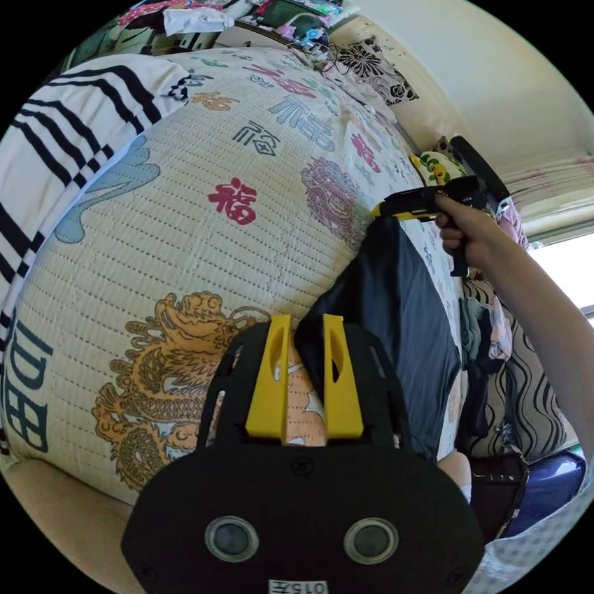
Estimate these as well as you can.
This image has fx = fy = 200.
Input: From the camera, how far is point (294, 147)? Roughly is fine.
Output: Somewhere near 24 centimeters.
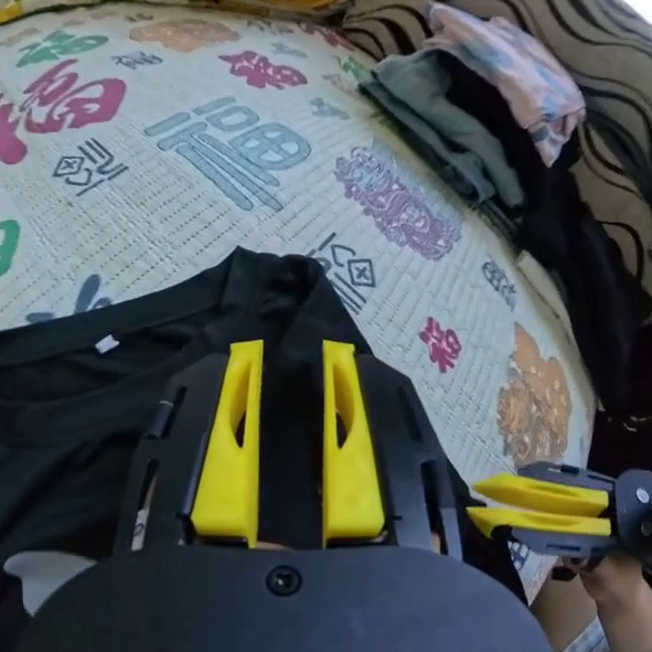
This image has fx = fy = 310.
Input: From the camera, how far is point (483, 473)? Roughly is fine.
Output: Somewhere near 25 centimeters.
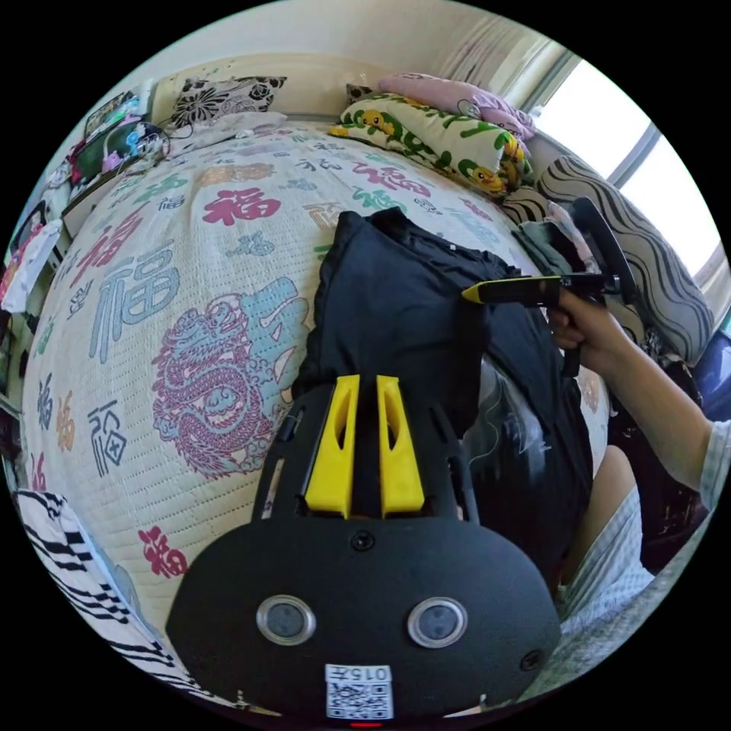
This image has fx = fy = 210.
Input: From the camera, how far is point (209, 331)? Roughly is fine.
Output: Somewhere near 16 centimeters.
